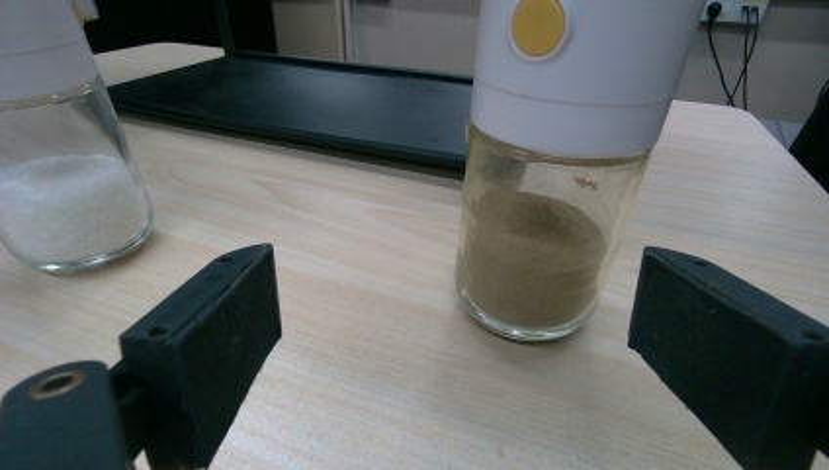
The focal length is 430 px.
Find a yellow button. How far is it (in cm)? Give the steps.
Position in the image: (542, 34)
Edge pixels: (513, 28), (564, 28)
Apparent span = 564 - 513 = 51 px
True span ≈ 1.3 cm
Depth = focal length × true span / apparent span = 430 × 1.3 / 51 = 11.0 cm
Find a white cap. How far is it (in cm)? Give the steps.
Position in the image: (579, 63)
Edge pixels: (476, 78), (677, 78)
Apparent span = 677 - 476 = 201 px
True span ≈ 5.4 cm
Depth = focal length × true span / apparent span = 430 × 5.4 / 201 = 11.6 cm
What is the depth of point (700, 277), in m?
0.079
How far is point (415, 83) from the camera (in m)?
0.442
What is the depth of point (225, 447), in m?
0.132
